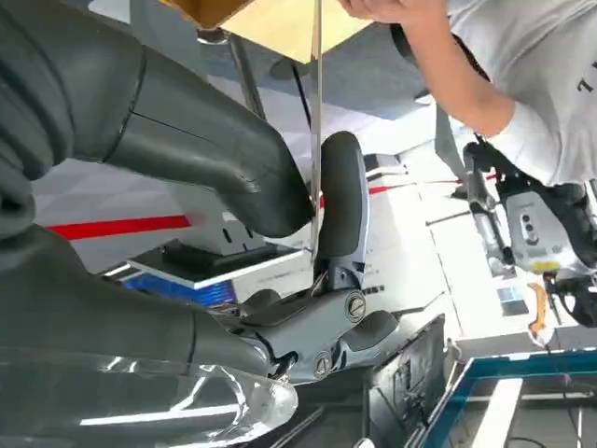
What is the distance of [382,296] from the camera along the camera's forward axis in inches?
225.84

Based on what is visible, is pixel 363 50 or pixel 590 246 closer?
pixel 590 246

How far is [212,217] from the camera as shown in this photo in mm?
1262

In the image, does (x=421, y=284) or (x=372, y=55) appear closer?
(x=372, y=55)

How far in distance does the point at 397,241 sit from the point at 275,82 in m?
3.479

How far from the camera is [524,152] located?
755mm

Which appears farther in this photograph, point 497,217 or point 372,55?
point 372,55

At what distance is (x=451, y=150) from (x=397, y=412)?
2200 mm

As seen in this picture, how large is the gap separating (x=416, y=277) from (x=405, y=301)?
366 mm

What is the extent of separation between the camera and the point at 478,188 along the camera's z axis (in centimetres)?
194.1

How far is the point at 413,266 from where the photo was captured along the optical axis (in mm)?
5525

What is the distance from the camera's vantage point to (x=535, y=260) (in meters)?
1.645

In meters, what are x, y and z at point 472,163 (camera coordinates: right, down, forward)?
(0.848, -0.294, 1.931)

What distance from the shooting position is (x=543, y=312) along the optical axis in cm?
168.0

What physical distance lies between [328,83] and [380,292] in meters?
3.629

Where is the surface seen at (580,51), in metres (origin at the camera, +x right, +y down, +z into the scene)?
(0.505, -0.308, 0.697)

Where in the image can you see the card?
(315,122)

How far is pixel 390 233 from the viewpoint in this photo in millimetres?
5579
